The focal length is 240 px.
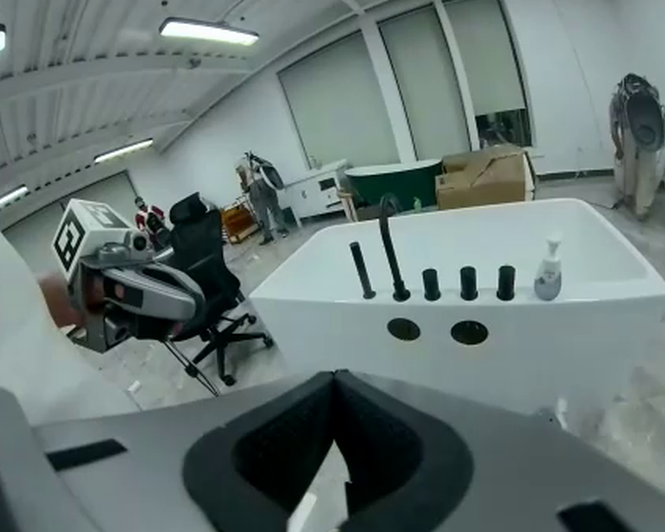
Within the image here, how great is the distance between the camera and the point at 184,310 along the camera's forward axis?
0.204m

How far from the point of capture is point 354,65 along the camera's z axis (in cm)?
275.8

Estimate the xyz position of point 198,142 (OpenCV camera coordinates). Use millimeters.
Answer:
(-2881, -2644, 4382)

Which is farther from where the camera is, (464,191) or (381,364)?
(464,191)

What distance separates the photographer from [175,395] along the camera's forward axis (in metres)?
1.367

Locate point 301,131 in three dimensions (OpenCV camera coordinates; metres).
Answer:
(-0.525, -2.235, 3.620)

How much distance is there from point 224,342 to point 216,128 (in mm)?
4379

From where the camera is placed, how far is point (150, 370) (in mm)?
1691

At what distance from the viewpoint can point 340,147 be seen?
11.543ft

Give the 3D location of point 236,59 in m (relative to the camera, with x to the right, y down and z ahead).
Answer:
(-1.461, -3.127, 2.770)

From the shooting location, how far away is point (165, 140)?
4.629 metres

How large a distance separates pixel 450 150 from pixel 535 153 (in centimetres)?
115.2

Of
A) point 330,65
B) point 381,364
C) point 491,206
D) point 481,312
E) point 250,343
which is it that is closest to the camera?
point 481,312

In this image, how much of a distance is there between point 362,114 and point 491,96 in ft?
5.895

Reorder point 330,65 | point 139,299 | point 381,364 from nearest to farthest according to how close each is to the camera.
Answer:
point 139,299 < point 381,364 < point 330,65

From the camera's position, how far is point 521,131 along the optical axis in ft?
7.824

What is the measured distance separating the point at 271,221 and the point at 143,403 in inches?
123.01

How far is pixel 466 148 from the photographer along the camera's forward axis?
283.6cm

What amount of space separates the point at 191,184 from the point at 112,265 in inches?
244.39

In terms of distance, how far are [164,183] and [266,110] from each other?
3538 millimetres

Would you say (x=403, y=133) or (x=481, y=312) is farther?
(x=403, y=133)

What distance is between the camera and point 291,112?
3.482m

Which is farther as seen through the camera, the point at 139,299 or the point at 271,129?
the point at 271,129
